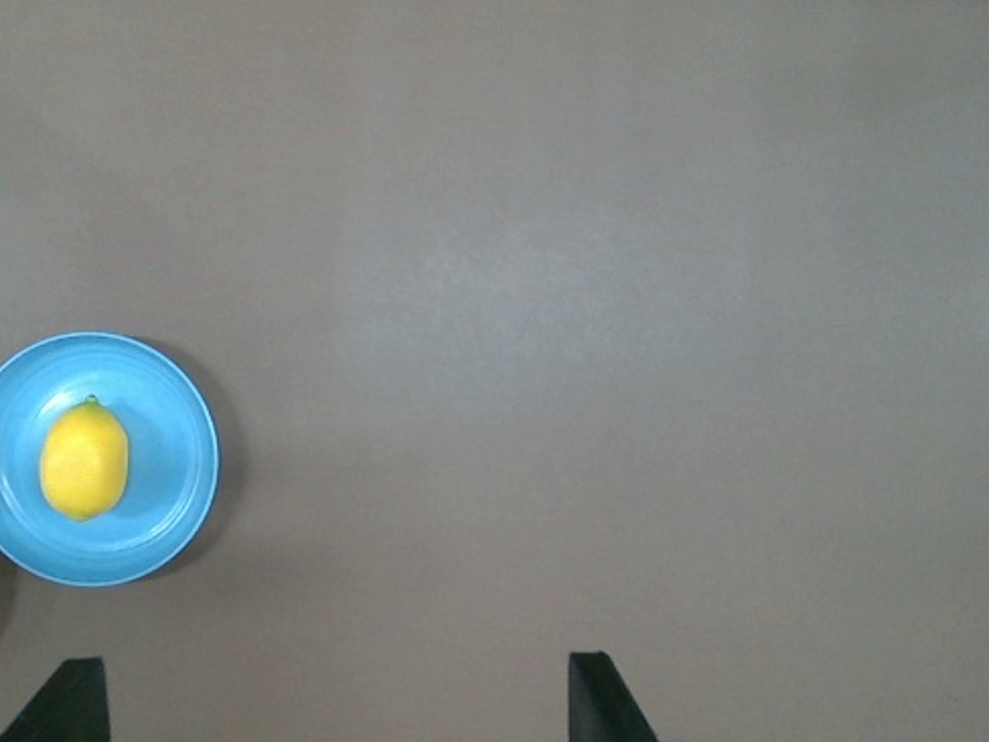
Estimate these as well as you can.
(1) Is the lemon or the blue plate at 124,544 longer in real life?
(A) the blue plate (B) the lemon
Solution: A
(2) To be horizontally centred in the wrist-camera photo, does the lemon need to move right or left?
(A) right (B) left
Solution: A
